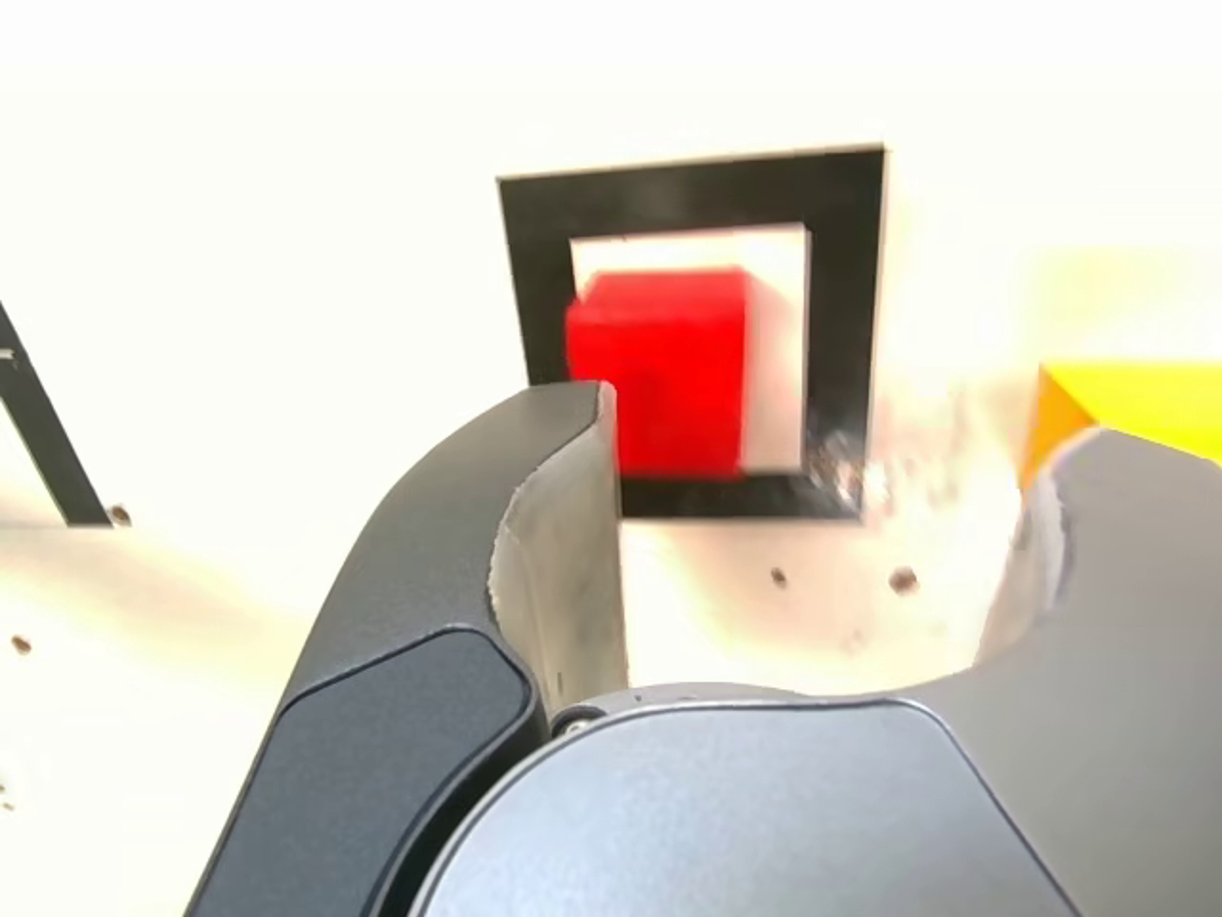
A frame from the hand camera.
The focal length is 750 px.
Check whether the width of the red cube at [659, 335] is under 20mm. no
What is the depth value of the red cube at [659, 335] in millimeters? 165
